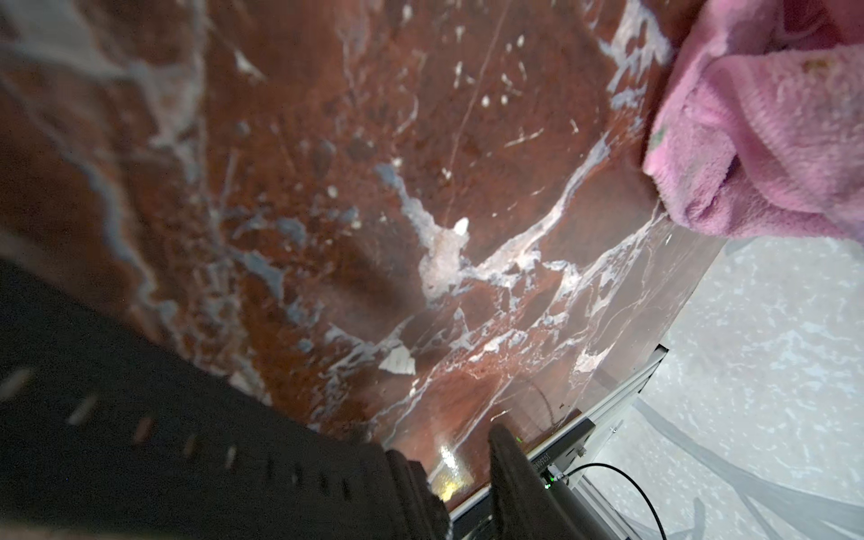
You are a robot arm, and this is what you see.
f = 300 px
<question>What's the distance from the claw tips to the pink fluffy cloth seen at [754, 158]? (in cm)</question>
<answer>14.6</answer>
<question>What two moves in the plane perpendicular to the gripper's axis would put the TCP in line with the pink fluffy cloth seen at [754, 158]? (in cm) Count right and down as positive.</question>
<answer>[11.6, -7.2]</answer>
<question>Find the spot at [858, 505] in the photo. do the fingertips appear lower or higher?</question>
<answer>higher</answer>
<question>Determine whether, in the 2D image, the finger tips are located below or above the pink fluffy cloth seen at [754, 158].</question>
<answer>below</answer>
